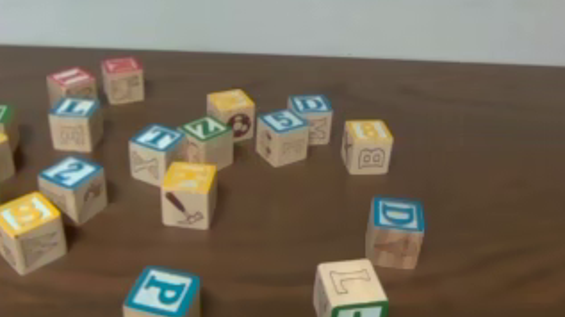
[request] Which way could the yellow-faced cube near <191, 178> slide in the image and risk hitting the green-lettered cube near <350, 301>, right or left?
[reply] right
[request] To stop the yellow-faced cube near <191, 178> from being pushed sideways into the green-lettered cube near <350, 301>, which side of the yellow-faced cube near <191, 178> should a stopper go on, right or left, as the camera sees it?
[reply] right
